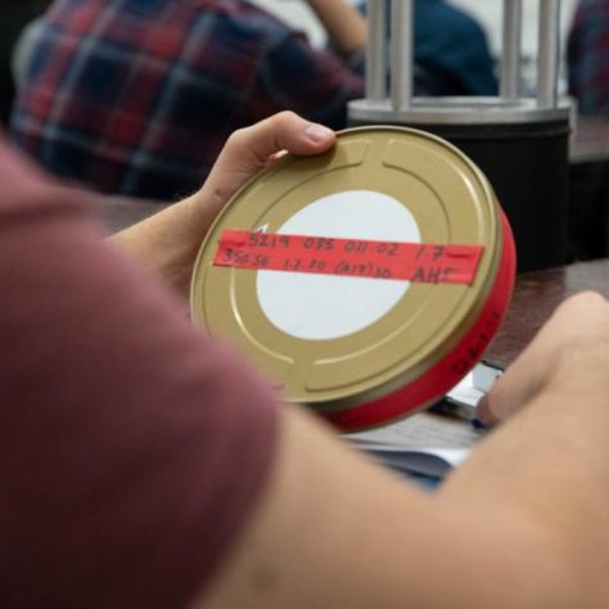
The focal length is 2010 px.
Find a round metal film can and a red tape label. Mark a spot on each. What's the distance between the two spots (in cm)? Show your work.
Round metal film can: pixel (356, 278), depth ≈ 107.5 cm
Red tape label: pixel (350, 256), depth ≈ 108.6 cm
Difference in the image plane ≈ 1.2 cm
Depth difference = 108.6 − 107.5 = 1.1 cm
Distance = √(difference in the image plane² + depth difference²) = √(1.2² + 1.1²) = 1.6 cm
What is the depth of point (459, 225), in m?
1.058
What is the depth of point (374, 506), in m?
0.820
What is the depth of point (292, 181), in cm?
114.9
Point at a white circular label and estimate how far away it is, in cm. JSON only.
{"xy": [333, 291], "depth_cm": 107.3}
